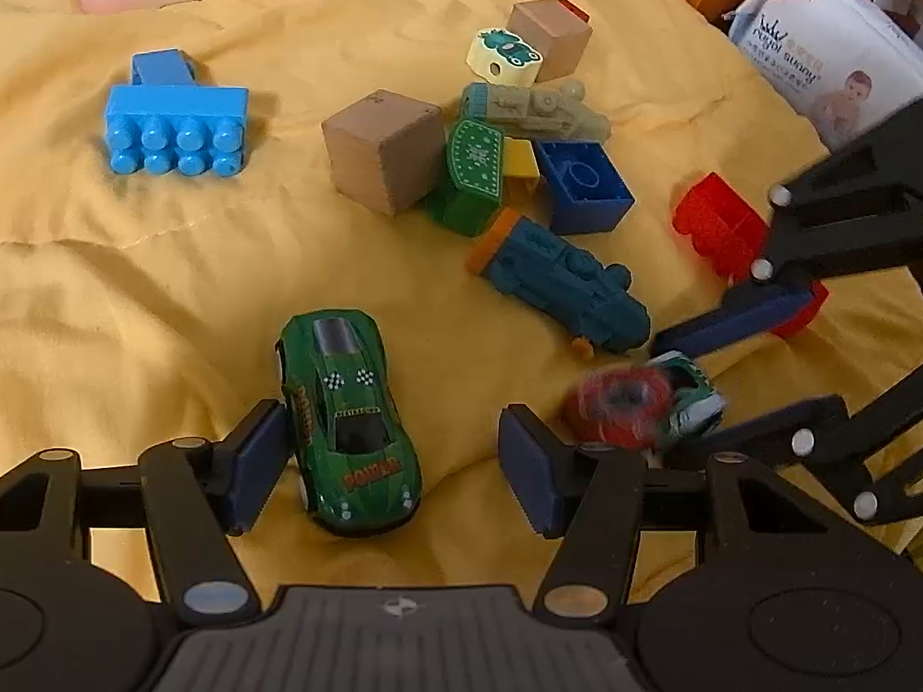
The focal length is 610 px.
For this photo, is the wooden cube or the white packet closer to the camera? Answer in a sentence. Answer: In this photo, of the wooden cube and the white packet, the one closer to the camera is the wooden cube.
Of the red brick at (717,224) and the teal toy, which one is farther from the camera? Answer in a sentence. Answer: Between the teal toy and the red brick at (717,224), the greater distance from the camera belongs to the red brick.
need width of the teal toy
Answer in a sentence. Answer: Width-wise, the teal toy comes in at 0.025m.
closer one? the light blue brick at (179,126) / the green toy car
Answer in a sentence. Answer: Between the light blue brick at (179,126) and the green toy car, the one that comes first in depth is the green toy car.
